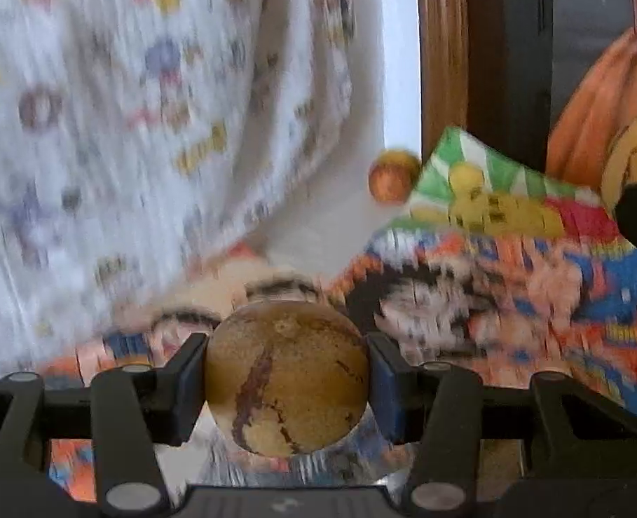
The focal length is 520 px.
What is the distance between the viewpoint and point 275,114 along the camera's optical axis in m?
0.58

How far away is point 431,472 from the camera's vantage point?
0.223 feet

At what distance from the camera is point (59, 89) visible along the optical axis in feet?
1.11

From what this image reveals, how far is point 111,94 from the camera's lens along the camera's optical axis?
0.38 metres

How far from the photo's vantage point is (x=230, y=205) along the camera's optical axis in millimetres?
546

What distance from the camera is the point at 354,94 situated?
0.75 metres

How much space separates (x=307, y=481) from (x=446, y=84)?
62.4cm

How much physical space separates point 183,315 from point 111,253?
12.0 cm

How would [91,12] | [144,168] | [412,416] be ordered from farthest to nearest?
[144,168] > [91,12] > [412,416]

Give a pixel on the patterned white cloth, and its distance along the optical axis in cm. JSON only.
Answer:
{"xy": [1, 14], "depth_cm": 28.7}

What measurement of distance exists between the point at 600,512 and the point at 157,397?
8.6cm

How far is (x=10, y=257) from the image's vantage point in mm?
345

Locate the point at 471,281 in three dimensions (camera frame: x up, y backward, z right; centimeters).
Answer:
(-2.6, -55.9, 17.0)

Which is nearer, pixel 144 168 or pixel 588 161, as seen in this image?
pixel 144 168

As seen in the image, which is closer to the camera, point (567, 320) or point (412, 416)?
point (412, 416)

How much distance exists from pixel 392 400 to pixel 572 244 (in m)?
0.51

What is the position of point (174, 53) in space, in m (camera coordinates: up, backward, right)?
(0.180, -0.419, -0.126)

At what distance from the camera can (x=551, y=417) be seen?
7.9cm

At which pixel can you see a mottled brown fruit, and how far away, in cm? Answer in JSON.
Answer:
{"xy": [287, 378], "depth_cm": 12.5}
